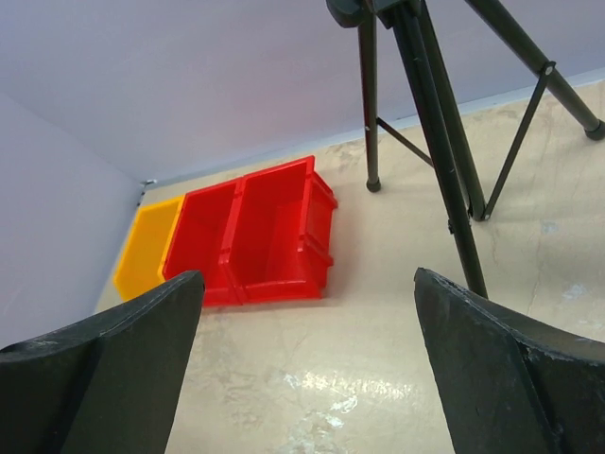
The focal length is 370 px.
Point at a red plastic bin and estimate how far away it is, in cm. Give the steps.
Pixel: (276, 257)
Opposite edges: (273, 300), (284, 164)
Apparent span = sqrt((284 - 273)^2 + (300 - 164)^2) = 136 px
True span: about 18.2 cm
Distance from the camera = focal length * true span / apparent span = 370 * 18.2 / 136 = 49.5 cm
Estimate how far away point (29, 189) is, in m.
0.71
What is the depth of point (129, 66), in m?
0.58
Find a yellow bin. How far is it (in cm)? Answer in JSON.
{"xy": [137, 274], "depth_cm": 62.6}
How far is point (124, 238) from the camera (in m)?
0.83
